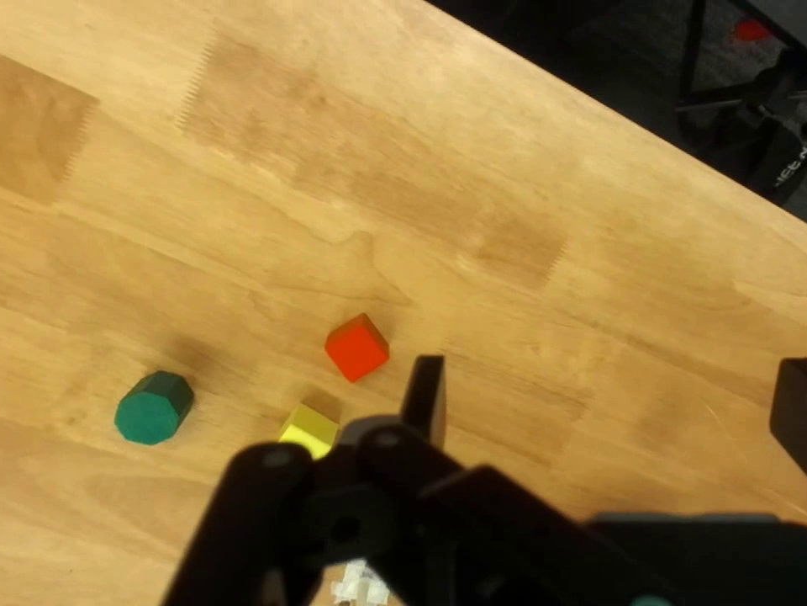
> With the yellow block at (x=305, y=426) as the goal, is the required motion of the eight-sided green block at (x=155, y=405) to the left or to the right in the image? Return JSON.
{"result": "right"}
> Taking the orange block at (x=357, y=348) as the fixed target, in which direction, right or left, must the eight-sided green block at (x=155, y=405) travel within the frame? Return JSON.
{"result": "right"}
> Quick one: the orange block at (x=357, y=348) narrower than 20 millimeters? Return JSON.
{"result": false}
